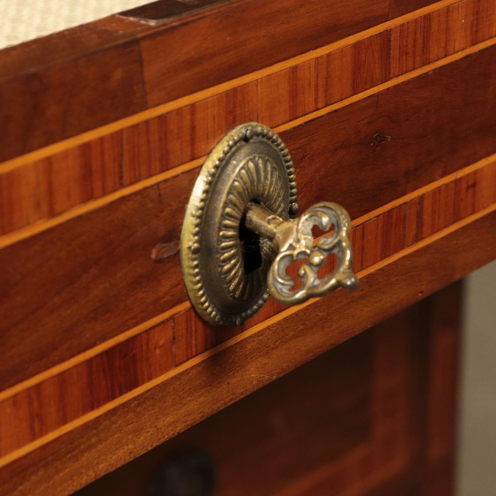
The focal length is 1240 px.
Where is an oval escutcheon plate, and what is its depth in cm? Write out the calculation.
Position in the image: (221, 223)
Endpoints: (211, 323), (256, 122)
Span in pixels = √((256 − 211)² + (323 − 122)²) = 206 px
Physical span ≈ 4.8 cm
Distance = focal length × physical span ÷ span in pixels = 1240 × 4.8 ÷ 206 = 28.9 cm
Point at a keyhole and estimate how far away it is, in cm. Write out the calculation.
Position in the image: (250, 248)
Endpoints: (243, 215), (254, 271)
Span in pixels = √((254 − 243)² + (271 − 215)²) = 57 px
Physical span ≈ 1.4 cm
Distance = focal length × physical span ÷ span in pixels = 1240 × 1.4 ÷ 57 = 30.5 cm
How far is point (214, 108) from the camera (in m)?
0.276
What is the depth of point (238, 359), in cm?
31.0
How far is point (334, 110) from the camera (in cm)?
30.1
